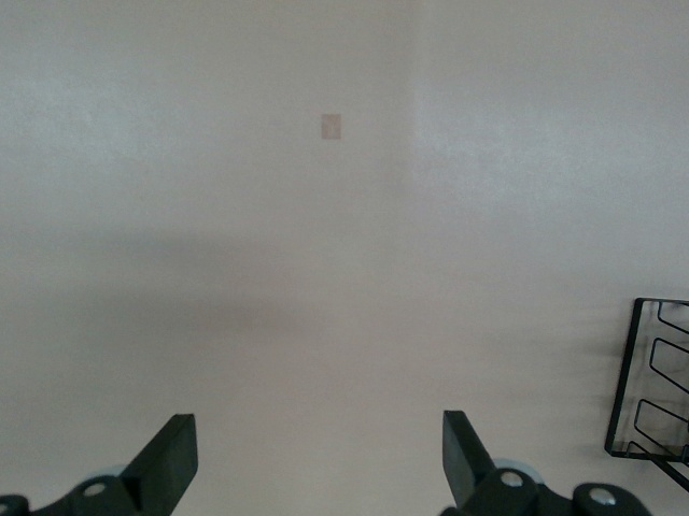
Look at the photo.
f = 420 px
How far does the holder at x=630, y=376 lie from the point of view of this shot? 56.4 cm
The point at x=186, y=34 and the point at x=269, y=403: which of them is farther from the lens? the point at x=269, y=403
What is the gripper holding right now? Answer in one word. Nothing
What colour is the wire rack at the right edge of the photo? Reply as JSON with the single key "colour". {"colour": "black"}
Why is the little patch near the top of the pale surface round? It isn't round; the little patch is rectangular.
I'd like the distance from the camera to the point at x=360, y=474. 58.7 cm
